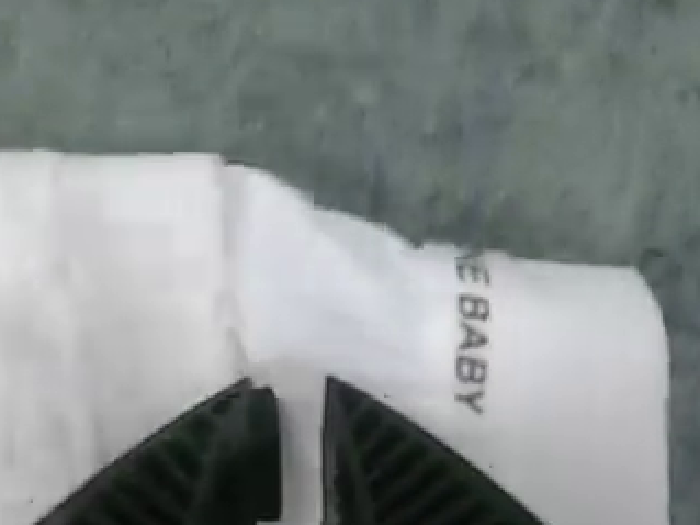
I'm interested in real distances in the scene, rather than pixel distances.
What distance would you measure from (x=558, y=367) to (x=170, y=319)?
5.2 centimetres

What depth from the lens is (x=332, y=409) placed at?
127 mm

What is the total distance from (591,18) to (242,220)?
0.054 m

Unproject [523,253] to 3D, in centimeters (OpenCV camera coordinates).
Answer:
(2.4, -0.1, 13.8)

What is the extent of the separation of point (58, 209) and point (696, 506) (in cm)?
9.8

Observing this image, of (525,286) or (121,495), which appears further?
(525,286)

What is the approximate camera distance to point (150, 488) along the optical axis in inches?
4.32

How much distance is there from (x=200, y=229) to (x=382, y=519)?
1.78 inches

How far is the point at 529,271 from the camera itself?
13.7 centimetres

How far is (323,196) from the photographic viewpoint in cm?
13.4

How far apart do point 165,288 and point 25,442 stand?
2.7 cm

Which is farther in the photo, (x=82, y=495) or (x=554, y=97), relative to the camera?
(x=554, y=97)

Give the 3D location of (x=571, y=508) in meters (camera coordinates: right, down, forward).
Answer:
(0.030, 0.034, 0.136)

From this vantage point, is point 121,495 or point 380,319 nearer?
point 121,495

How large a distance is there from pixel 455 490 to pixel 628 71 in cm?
6.3

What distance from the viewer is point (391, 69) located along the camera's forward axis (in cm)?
13.2

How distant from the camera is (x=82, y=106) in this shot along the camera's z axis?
0.422 ft

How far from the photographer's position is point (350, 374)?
0.132 meters

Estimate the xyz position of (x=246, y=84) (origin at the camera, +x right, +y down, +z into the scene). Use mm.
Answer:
(-13, -23, 131)

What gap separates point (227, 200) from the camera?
5.12 inches

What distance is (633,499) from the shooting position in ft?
0.455
